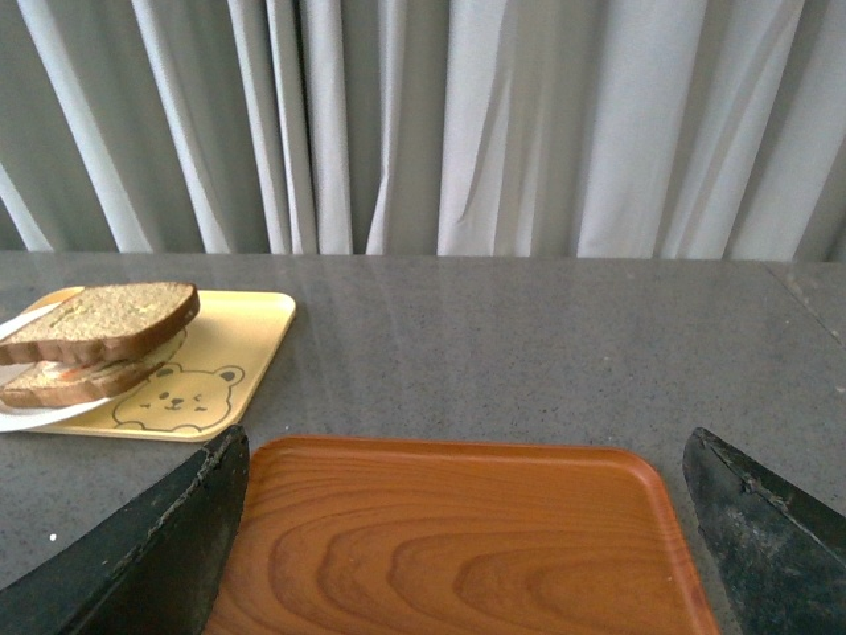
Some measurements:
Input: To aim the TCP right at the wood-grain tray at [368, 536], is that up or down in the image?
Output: down
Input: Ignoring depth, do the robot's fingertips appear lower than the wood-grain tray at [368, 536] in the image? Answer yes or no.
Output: no
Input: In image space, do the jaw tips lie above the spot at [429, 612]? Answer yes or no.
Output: yes
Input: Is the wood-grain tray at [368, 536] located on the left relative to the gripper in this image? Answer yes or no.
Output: yes
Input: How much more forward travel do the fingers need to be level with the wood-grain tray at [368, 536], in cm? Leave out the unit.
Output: 16
